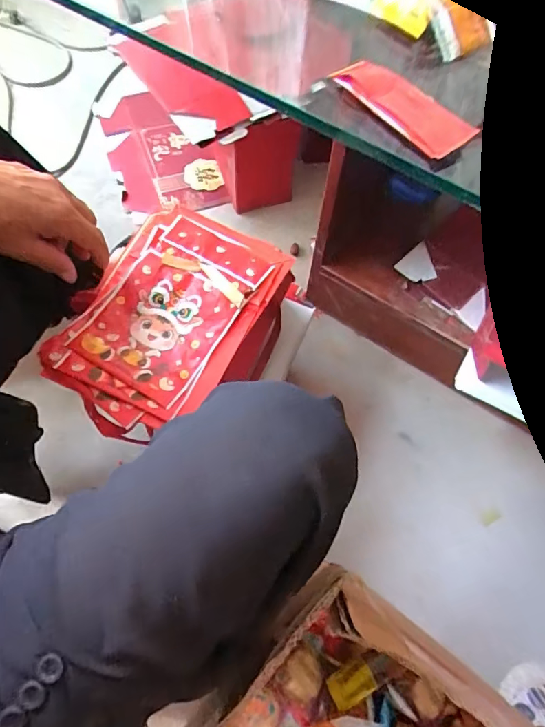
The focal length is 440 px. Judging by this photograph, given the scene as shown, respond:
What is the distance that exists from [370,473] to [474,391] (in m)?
0.196

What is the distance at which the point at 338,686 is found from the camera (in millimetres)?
426

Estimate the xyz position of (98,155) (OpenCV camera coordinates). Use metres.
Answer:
(-0.397, -0.473, 0.996)

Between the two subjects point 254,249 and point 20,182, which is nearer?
point 20,182

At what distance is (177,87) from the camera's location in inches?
35.31

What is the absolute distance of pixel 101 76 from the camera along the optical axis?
3.678 feet

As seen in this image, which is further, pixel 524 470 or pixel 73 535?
pixel 524 470

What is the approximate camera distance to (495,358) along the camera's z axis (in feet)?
1.697

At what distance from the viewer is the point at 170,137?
0.960 meters

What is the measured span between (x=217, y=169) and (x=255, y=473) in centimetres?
85.5

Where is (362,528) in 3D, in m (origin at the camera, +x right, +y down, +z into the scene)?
(0.133, 0.243, 0.645)

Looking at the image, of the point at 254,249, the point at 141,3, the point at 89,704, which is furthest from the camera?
the point at 141,3

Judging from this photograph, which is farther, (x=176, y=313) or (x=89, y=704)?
(x=176, y=313)

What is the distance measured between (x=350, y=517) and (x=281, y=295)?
1.115 ft

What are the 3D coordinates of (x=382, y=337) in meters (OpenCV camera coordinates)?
(0.182, -0.043, 0.723)

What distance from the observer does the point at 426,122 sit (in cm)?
28.9

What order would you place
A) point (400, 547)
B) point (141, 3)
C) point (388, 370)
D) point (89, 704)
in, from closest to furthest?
1. point (89, 704)
2. point (400, 547)
3. point (388, 370)
4. point (141, 3)

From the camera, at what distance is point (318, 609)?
13.39 inches

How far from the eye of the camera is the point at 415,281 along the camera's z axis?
674 millimetres

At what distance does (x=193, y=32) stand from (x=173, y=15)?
0.112 metres

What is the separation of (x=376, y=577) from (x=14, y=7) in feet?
4.969

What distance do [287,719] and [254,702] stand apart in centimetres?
4.6

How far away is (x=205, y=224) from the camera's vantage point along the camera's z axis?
0.595 metres
